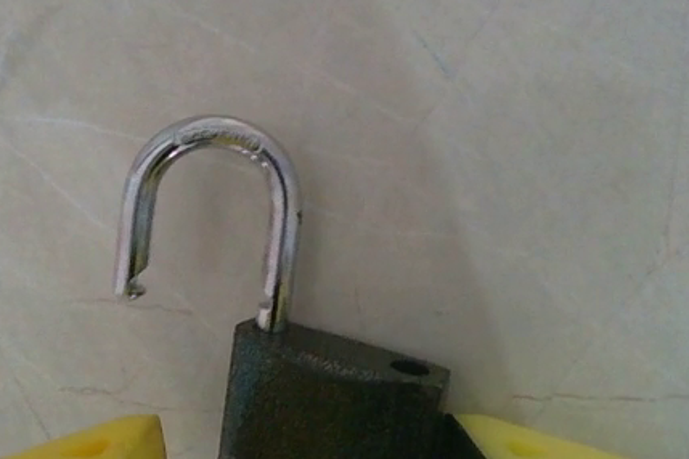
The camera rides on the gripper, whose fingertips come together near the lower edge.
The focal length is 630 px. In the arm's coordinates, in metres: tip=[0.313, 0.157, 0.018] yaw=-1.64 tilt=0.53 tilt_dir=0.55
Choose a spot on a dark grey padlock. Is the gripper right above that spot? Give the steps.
Dark grey padlock: pixel (333, 443)
Going straight down, the gripper lands at: (306, 448)
Offset right in the picture ≈ 0.005 m
Offset up in the picture ≈ 0.003 m
Picture right, in the arm's axes = (cos(yaw), sin(yaw)) = (cos(-1.64), sin(-1.64)) = (-0.069, -0.998)
Picture up, in the arm's axes = (-sin(yaw), cos(yaw)) = (0.998, -0.069)
Move = offset right × picture right + offset up × picture up = 0.005 × (-0.069, -0.998) + 0.003 × (0.998, -0.069) = (0.003, -0.005) m
Target = tip + move = (0.313, 0.157) + (0.003, -0.005) = (0.316, 0.152) m
Length of the move = √(0.003² + (-0.005)²) = 0.006 m
Lined up (within 0.02 m)? 0.006 < 0.02, so yes
